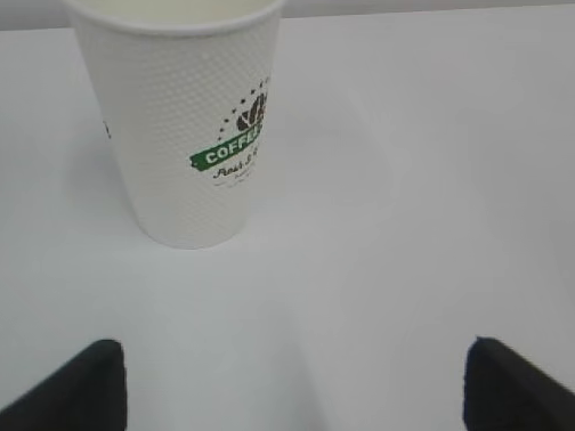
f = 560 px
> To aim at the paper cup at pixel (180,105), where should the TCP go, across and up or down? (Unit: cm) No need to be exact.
Just 4 centimeters left and 4 centimeters up.
